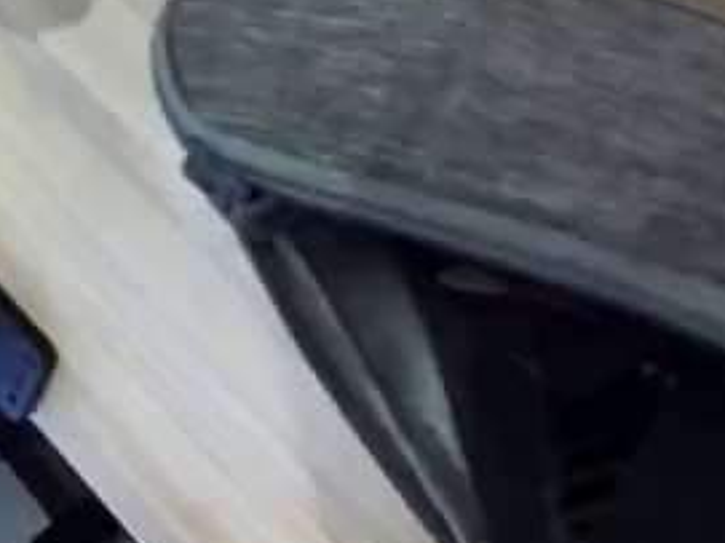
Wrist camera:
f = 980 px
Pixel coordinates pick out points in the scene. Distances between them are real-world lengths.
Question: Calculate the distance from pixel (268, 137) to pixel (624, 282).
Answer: 7.4 centimetres

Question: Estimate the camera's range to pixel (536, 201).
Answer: 17.3 centimetres

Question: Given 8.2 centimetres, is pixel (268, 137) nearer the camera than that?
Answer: Nope

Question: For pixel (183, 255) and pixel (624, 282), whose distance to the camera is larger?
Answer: Pixel (183, 255)

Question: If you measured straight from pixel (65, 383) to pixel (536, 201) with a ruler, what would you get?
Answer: 35.7 centimetres

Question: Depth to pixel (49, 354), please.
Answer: 46.5 centimetres

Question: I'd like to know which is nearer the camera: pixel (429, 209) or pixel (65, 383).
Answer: Pixel (429, 209)

